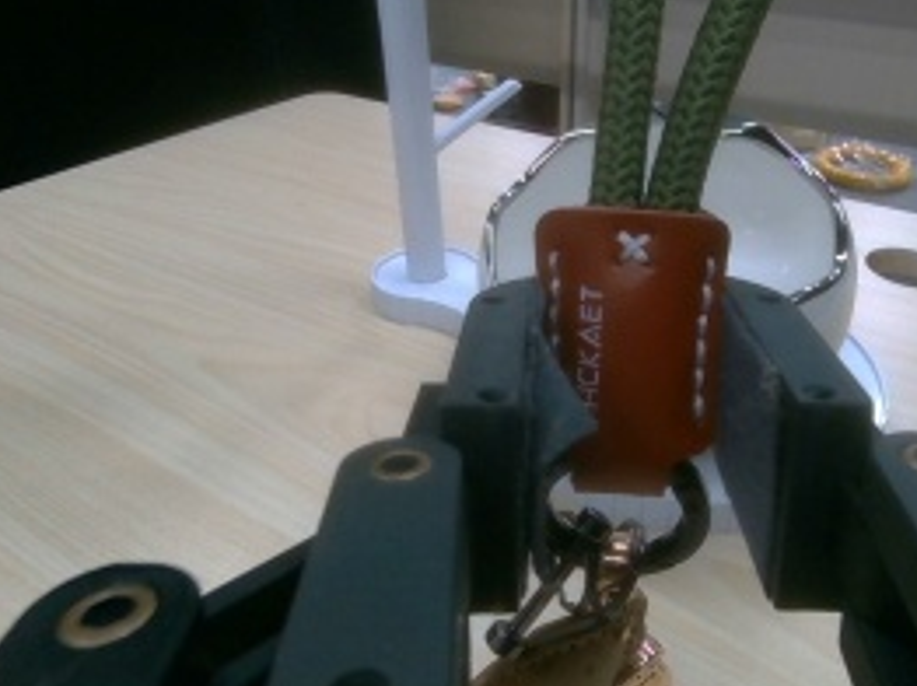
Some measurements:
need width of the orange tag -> About 1.9cm.
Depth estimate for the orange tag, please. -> About 7.6cm.
